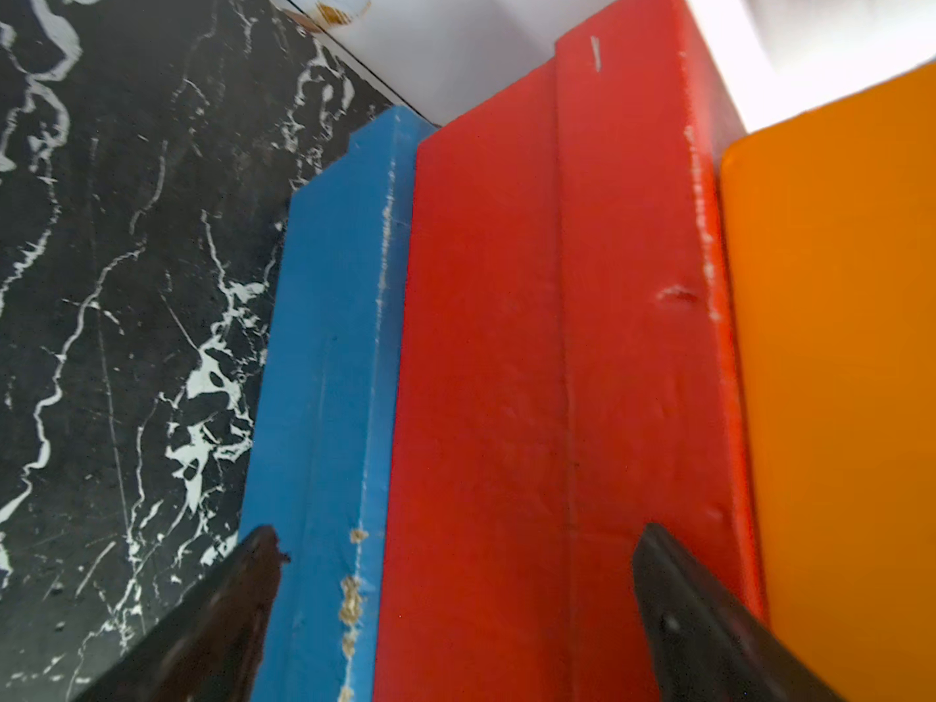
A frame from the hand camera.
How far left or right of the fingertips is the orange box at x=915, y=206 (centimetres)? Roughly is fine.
8 right
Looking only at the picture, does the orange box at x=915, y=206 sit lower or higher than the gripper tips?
higher
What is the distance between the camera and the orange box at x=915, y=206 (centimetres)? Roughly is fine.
8
